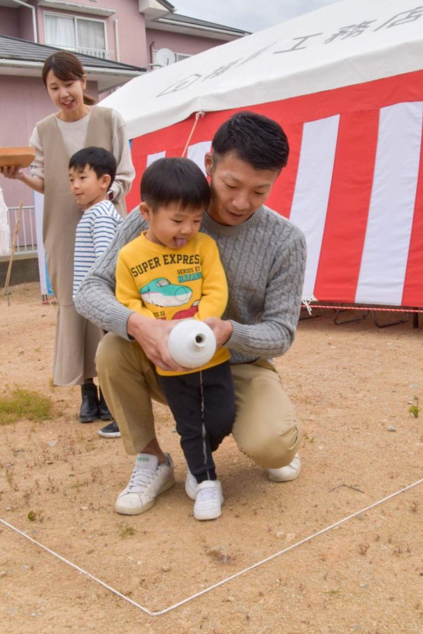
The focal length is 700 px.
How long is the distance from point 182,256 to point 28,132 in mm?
10201

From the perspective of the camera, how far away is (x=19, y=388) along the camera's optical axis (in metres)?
3.83

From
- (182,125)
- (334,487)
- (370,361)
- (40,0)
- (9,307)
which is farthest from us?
(40,0)

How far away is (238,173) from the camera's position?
6.08 feet

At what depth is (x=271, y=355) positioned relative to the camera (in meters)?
2.04

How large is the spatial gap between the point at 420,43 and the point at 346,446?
9.92ft

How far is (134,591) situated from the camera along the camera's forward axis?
171cm

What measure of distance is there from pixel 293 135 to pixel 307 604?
416 cm

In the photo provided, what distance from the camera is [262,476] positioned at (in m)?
2.37

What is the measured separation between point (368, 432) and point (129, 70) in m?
10.8

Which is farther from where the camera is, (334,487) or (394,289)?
(394,289)

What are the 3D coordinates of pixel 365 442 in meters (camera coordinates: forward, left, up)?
(2.66, -0.59, -0.48)

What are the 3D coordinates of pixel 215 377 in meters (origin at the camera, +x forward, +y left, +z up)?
(2.03, -0.01, -0.18)

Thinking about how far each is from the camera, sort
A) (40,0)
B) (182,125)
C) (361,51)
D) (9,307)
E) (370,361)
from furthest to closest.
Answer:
(40,0) → (9,307) → (182,125) → (361,51) → (370,361)

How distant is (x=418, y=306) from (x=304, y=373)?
49.6 inches

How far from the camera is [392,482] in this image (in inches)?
89.5

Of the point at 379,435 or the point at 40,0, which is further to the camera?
the point at 40,0

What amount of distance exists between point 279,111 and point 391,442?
3331mm

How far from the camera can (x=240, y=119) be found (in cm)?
189

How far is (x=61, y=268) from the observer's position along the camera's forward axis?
10.0ft

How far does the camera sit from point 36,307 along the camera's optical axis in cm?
709

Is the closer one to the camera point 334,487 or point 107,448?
point 334,487

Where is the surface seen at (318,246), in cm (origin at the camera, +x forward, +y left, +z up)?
(505, -78, 51)
